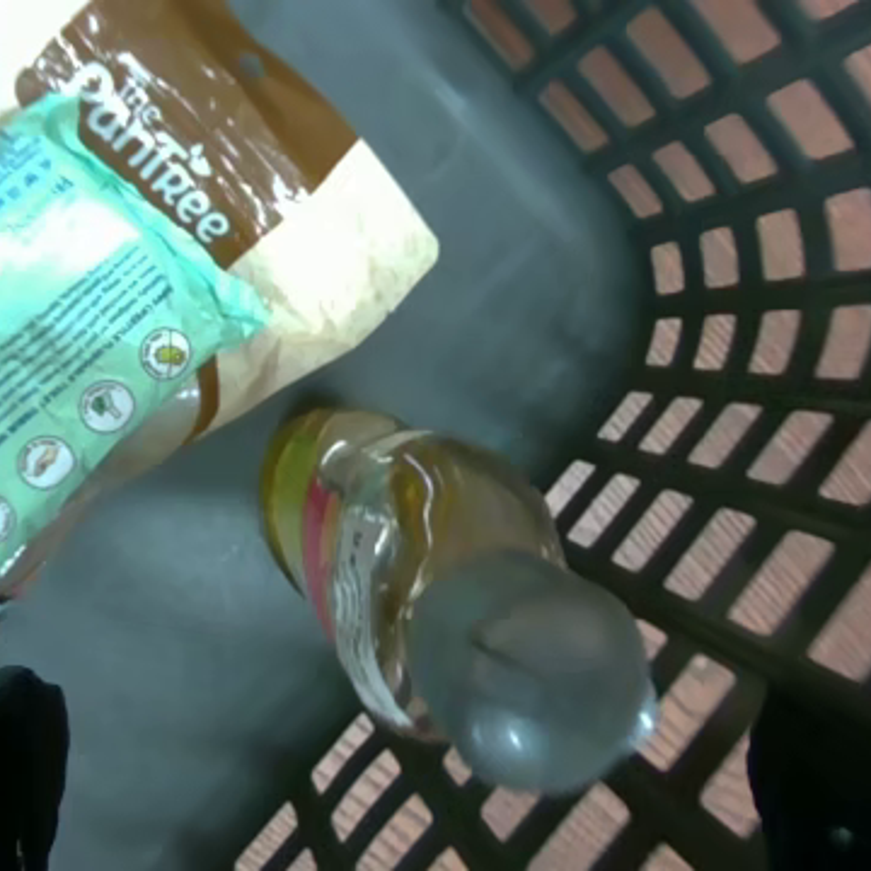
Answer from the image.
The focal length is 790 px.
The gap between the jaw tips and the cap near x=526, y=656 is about 2.0 cm.
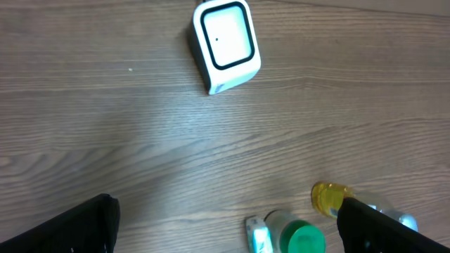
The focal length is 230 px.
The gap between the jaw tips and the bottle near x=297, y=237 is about 28.9 cm.
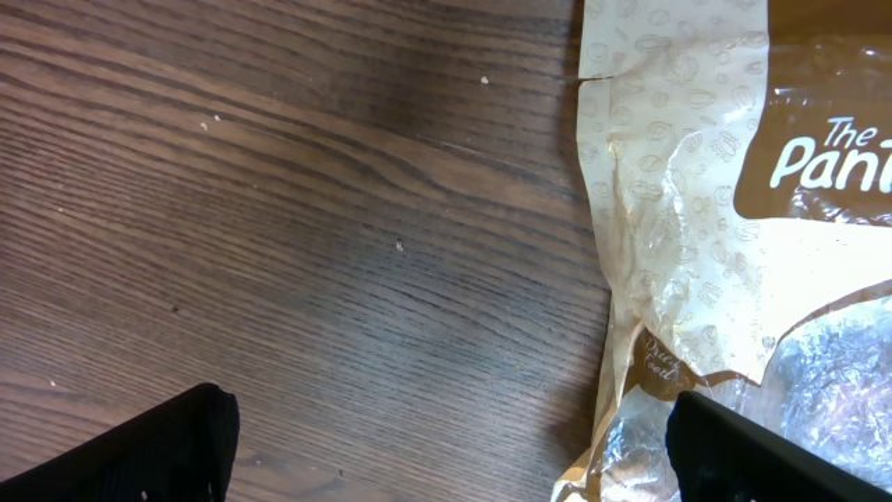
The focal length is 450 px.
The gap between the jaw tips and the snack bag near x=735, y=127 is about 9.8 cm.
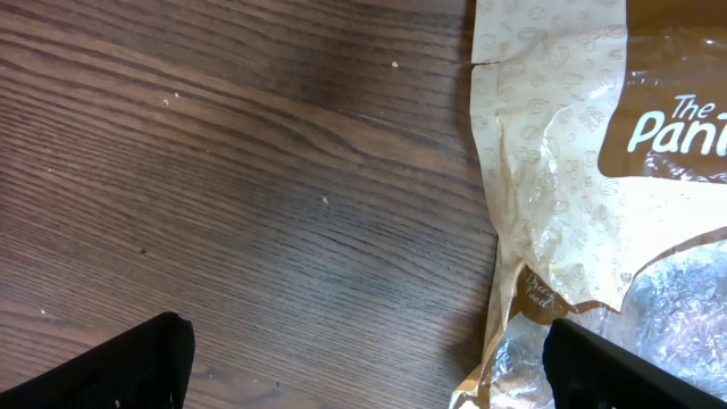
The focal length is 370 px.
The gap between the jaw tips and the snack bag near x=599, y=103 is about 9.8 cm.
